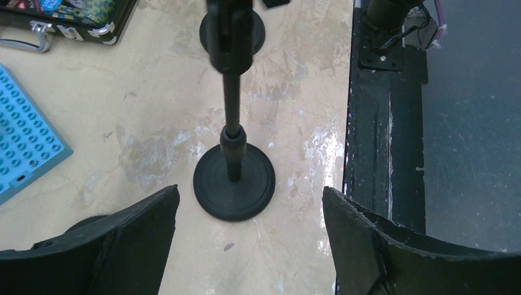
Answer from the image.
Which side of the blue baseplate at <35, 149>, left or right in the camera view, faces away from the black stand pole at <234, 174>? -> Left
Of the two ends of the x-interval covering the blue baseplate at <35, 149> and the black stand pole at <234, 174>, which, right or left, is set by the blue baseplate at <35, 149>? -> Left
